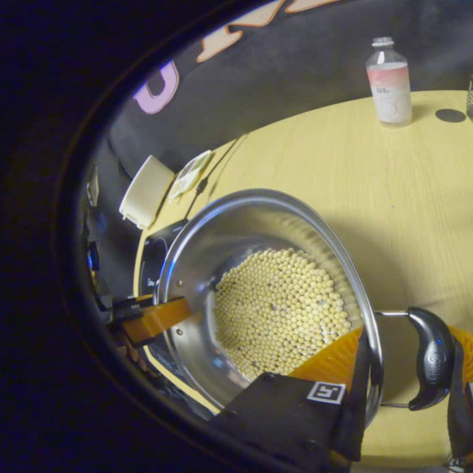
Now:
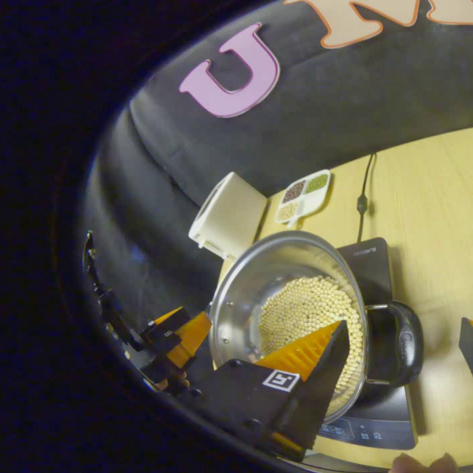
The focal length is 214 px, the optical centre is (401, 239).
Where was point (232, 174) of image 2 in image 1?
[150, 157]
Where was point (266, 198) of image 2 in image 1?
[174, 174]
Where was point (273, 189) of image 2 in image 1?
[180, 166]
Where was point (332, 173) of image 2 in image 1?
[212, 153]
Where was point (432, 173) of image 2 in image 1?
[265, 154]
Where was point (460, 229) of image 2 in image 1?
hidden
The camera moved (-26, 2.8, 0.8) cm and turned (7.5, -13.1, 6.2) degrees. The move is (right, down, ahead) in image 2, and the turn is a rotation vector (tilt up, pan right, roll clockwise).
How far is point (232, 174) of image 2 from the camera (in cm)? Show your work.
In image 1: (150, 157)
Lens distortion: too large to triangulate
Depth ≈ 38.7 cm
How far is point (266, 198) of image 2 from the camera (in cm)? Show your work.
In image 1: (174, 174)
Lens distortion: too large to triangulate
Depth ≈ 51.6 cm
